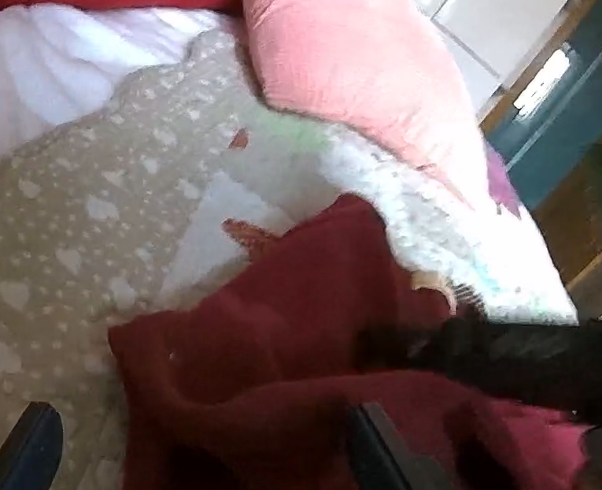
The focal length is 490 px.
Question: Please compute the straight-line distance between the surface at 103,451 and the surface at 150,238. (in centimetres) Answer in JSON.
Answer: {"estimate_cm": 10.9}

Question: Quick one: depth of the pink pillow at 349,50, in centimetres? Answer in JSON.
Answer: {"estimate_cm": 45.6}

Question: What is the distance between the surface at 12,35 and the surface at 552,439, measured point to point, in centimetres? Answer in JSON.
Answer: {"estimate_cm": 45.0}

